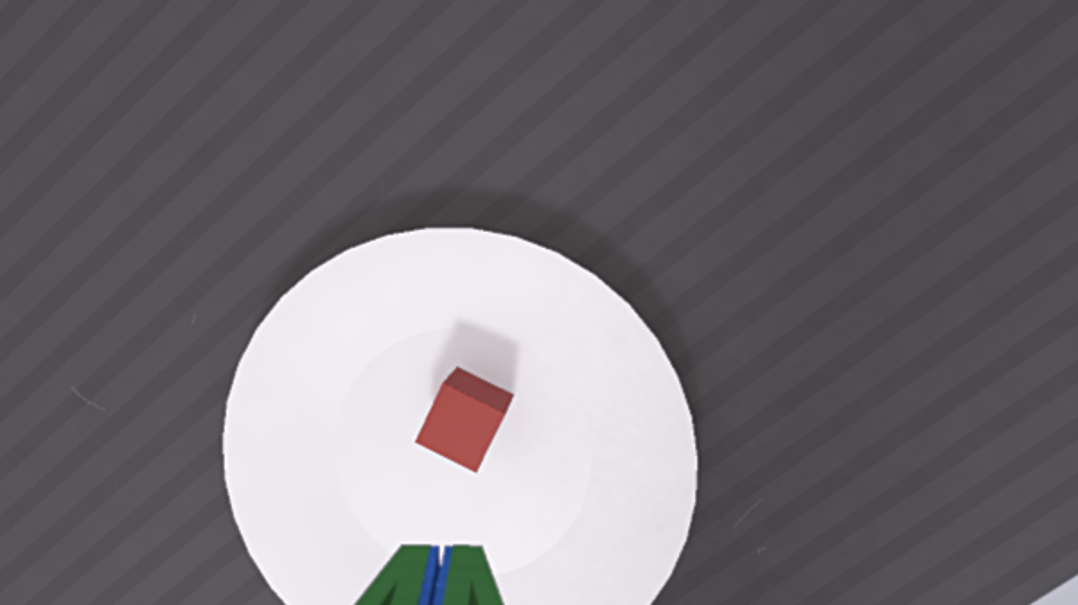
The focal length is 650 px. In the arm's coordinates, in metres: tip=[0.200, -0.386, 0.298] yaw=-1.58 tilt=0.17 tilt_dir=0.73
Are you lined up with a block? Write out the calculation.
Block: pixel (464, 419)
Where the gripper would land: (546, 324)
Error right in the image: about -0.033 m
Error up in the image: about -0.039 m
Image right, in the arm's axes = (cos(yaw), sin(yaw)) = (cos(-1.58), sin(-1.58)) = (-0.009, -1.000)
Image up, in the arm's axes = (-sin(yaw), cos(yaw)) = (1.000, -0.009)
Move = error right * image right + error up * image up = -0.033 * (-0.009, -1.000) + (-0.039) * (1.000, -0.009) = (-0.039, 0.033) m
Target = tip + move = (0.200, -0.386) + (-0.039, 0.033) = (0.161, -0.353) m
Distance to move = sqrt((-0.039)^2 + 0.033^2) = 0.051 m
Lined up (within 0.02 m)? 0.051 >= 0.02, so no
